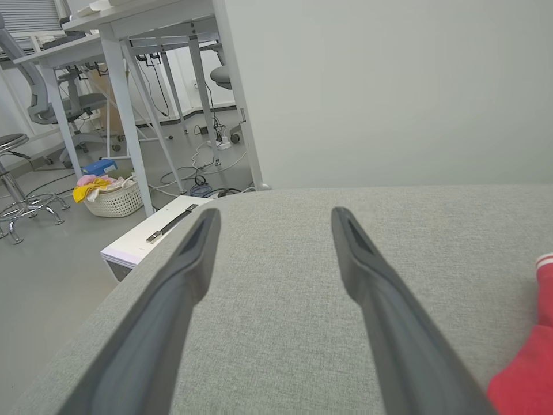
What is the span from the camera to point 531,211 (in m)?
0.323

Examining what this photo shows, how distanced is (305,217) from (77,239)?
1319 millimetres

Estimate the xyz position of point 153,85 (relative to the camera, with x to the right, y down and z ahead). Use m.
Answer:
(-1.160, -1.158, 2.543)

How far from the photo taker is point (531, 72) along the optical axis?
48.1 cm

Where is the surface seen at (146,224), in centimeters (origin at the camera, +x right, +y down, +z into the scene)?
(-40.9, 5.3, 86.0)

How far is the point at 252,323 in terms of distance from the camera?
26.1 cm

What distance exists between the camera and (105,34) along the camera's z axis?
835 mm

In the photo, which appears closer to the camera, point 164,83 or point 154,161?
point 154,161

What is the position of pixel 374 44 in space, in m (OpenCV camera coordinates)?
(0.186, -0.311, 0.528)

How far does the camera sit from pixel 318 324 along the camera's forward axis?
24.6 centimetres

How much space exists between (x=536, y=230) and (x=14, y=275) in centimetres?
162.9

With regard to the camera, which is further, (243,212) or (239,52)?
(239,52)

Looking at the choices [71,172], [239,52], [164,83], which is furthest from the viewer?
[164,83]

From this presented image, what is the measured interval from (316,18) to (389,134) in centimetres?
27.8

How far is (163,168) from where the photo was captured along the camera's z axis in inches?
71.53

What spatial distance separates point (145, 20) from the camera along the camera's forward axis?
77.3 centimetres

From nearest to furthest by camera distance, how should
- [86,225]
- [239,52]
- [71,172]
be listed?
[239,52], [86,225], [71,172]

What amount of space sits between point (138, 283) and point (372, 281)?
1.158ft

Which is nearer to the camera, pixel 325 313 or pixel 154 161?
pixel 325 313

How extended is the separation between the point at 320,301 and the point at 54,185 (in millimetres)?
2468

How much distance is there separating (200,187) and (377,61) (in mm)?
1095

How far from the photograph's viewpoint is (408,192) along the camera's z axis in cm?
41.3

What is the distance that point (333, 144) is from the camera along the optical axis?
66.5cm
